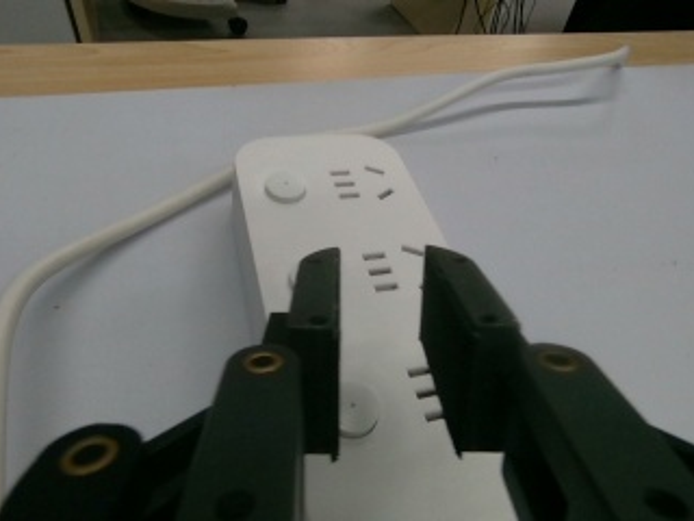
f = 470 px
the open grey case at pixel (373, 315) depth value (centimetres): Can't see any open grey case.
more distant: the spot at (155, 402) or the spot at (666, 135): spot at (666, 135)
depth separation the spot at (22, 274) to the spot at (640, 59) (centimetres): 29.2
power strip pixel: (330, 196)
